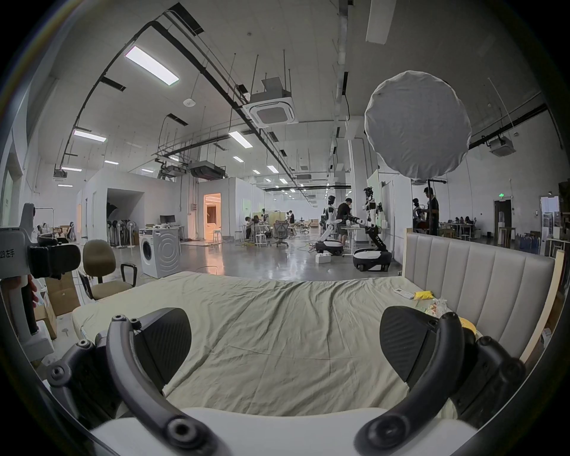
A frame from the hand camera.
point x=201, y=221 distance from viewpoint: 7.6 m
less depth (point x=310, y=253 vs point x=229, y=184): point x=310, y=253
dist point x=400, y=211 to point x=310, y=253: 2.7 m
real distance point x=161, y=110 to point x=392, y=119: 7.3 m
camera depth of point x=400, y=211: 2.7 m
range point x=376, y=127 to point x=201, y=221: 8.1 m
point x=392, y=119 depth from viewpoint: 0.9 m
point x=161, y=110 depth value: 4.2 m
